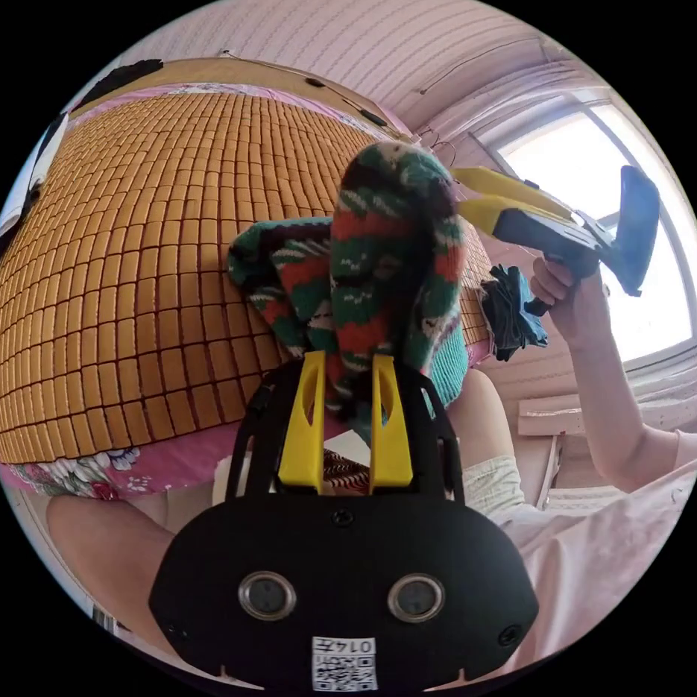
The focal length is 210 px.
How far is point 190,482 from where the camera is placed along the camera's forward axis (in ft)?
0.436

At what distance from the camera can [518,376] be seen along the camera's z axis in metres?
1.117

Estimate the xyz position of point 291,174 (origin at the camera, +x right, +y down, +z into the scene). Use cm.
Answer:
(-9.7, -29.2, 27.5)

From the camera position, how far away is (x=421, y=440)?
0.234ft

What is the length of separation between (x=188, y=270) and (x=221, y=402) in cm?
13.4

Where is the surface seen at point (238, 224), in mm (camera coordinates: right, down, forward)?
(-133, -150, 208)

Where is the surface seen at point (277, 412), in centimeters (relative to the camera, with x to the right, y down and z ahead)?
(-2.9, 2.6, 8.0)

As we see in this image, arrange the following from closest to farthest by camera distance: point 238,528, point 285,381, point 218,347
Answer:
point 238,528
point 285,381
point 218,347

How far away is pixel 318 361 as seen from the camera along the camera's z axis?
110mm

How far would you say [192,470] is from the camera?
0.444ft

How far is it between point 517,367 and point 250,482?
1.571 meters

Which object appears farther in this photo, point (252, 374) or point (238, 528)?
point (252, 374)

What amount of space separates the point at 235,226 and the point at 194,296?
4.05 inches

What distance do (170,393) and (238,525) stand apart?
0.155 metres

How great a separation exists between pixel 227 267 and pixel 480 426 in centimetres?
42.2

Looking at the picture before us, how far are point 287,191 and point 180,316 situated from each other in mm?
241

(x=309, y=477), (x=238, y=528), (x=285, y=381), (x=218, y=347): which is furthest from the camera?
(x=218, y=347)

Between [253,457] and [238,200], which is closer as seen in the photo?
[253,457]

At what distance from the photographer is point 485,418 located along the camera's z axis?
0.307 m

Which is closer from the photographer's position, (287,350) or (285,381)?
(285,381)

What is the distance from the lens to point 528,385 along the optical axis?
1055 mm

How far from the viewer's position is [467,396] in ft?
1.157

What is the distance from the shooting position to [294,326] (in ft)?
0.642
